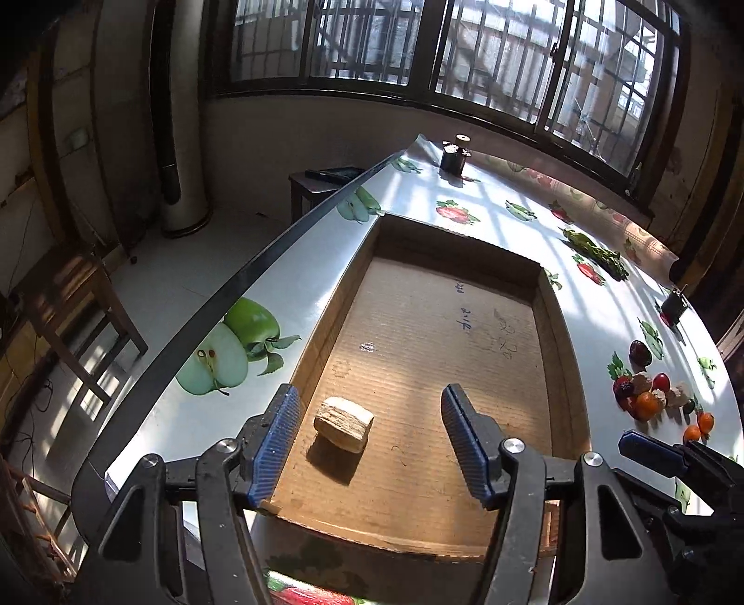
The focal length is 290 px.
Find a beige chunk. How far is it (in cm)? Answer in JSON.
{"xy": [343, 423], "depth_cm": 15.1}
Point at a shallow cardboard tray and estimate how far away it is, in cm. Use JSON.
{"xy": [554, 325], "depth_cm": 24.2}
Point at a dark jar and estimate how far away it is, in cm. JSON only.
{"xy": [455, 155], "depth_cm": 56.4}
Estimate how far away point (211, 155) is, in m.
1.450
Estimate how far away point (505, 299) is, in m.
0.292
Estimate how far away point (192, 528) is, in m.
0.105
